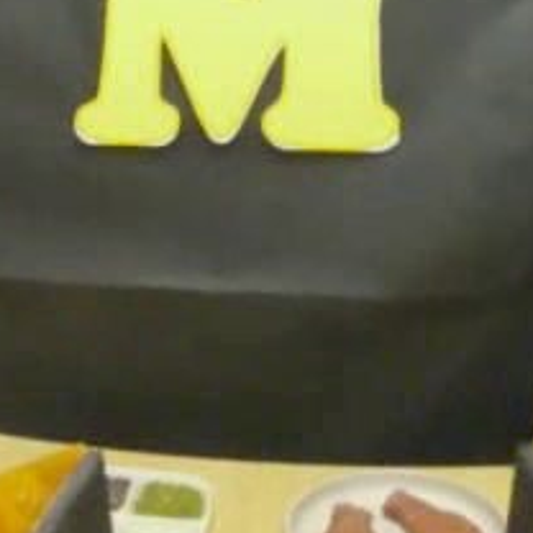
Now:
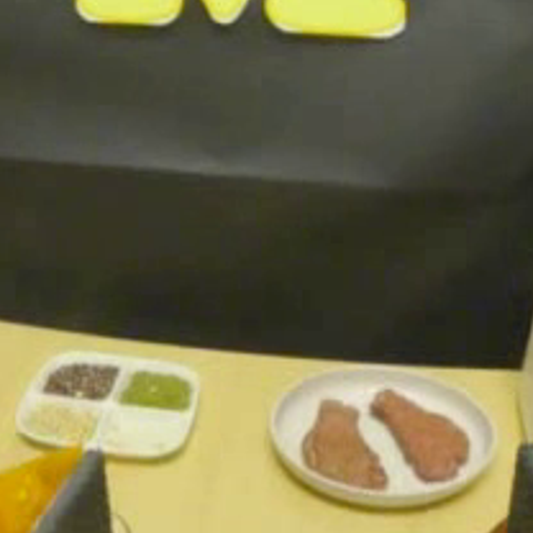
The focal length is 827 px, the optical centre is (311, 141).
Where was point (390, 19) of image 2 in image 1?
[385, 132]
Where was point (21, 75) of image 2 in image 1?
[23, 196]
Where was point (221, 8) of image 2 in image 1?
[218, 128]
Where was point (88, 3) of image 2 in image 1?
[86, 126]
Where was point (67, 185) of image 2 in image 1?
[73, 301]
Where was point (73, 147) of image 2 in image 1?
[77, 264]
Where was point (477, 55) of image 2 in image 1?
[472, 163]
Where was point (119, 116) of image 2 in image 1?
[121, 235]
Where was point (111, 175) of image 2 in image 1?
[116, 291]
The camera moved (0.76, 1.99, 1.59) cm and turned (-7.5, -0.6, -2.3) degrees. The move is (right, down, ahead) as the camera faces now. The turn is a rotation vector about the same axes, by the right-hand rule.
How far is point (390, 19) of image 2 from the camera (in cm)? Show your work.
In image 1: (385, 132)
Lens distortion: too large to triangulate
Depth by eye ~ 88.6 cm
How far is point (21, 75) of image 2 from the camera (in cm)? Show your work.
In image 1: (23, 196)
Lens distortion: too large to triangulate
Depth by eye ~ 87.9 cm
